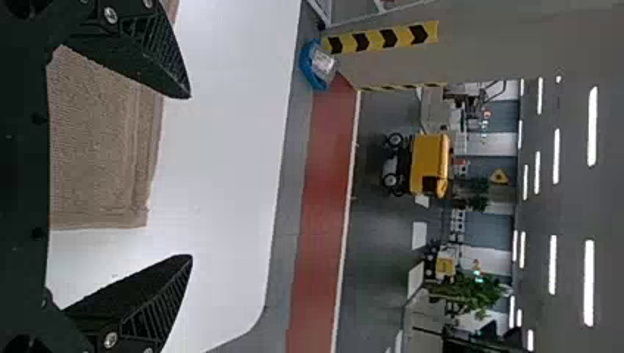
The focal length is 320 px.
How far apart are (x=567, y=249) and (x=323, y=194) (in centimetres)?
607.1

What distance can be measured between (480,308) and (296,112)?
7.688 metres

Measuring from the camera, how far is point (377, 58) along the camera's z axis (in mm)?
2321

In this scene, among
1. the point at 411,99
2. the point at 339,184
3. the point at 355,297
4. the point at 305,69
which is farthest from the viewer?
the point at 411,99

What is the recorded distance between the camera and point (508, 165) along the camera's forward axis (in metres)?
13.087

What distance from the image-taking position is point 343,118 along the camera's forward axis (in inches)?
110.27

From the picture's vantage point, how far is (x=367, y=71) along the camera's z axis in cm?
254.9

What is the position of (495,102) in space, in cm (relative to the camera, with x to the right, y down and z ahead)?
(746.5, -305.6, 1328.7)

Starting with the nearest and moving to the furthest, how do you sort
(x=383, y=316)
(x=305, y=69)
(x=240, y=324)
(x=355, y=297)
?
(x=240, y=324) → (x=305, y=69) → (x=355, y=297) → (x=383, y=316)

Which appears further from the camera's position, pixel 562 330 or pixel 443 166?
pixel 562 330

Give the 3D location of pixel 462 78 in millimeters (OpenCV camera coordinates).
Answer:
(1125, -745, 2450)

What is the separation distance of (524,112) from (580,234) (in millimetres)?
8044

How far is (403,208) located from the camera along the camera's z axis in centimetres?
543.0

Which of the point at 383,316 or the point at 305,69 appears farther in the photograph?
the point at 383,316

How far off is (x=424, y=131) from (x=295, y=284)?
17.941ft

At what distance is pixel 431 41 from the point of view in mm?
1981

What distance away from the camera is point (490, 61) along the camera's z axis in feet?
7.067

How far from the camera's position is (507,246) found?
43.925 ft

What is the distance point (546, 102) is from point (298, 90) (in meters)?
9.278

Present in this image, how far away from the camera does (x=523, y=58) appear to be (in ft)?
6.786

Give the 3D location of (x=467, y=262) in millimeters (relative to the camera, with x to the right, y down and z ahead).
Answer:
(6601, 3840, 13950)

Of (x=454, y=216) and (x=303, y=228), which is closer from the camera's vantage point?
(x=303, y=228)

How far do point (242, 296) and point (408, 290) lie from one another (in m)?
6.506
